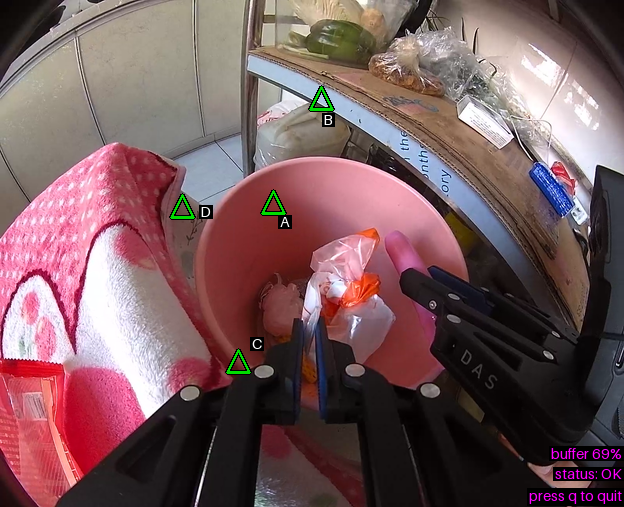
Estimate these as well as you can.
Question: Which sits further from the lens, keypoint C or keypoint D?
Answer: keypoint D

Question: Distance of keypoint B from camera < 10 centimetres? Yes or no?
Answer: no

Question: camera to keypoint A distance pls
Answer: roughly 23.1 centimetres

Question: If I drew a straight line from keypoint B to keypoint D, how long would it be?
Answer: roughly 22.2 centimetres

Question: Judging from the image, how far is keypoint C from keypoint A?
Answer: roughly 15.8 centimetres

